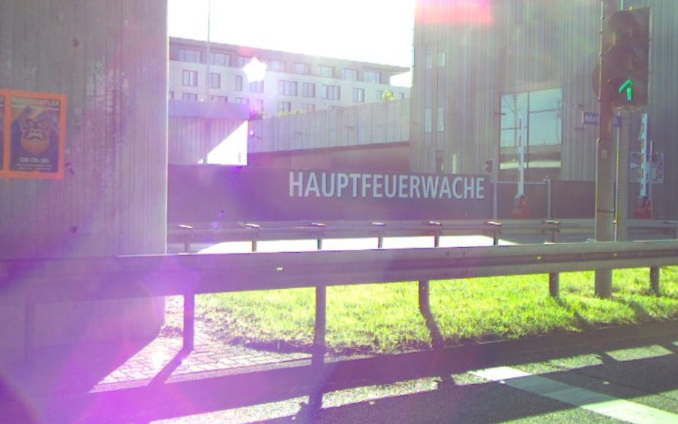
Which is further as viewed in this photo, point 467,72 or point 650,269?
point 467,72

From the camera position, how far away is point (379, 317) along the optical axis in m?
6.97

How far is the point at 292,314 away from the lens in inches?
274

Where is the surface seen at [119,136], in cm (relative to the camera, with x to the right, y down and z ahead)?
(-188, -62, 613)

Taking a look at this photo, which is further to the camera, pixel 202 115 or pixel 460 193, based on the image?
pixel 460 193

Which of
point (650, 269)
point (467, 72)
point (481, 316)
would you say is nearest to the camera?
point (481, 316)

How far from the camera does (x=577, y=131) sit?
4897 centimetres

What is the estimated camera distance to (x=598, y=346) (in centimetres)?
732

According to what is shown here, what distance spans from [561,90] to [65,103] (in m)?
47.4

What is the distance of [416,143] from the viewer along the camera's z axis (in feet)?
196

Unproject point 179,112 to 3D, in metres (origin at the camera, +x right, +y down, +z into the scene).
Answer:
(-6.36, -3.81, 28.69)

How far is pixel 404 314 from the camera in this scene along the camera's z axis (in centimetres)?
709

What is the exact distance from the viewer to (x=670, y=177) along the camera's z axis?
50572mm

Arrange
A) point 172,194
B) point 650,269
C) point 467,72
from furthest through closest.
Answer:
1. point 467,72
2. point 172,194
3. point 650,269

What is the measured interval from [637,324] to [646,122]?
144ft

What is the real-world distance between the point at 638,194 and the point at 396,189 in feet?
44.1

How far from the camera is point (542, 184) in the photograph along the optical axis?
43722mm

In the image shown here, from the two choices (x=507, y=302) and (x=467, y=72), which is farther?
(x=467, y=72)

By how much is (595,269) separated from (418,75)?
5118 centimetres

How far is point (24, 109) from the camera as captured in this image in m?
5.57

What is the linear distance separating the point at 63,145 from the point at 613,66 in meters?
6.72

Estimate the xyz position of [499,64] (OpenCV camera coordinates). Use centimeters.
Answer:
(1089, -995, 5366)

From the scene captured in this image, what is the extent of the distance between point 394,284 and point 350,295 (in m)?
0.92
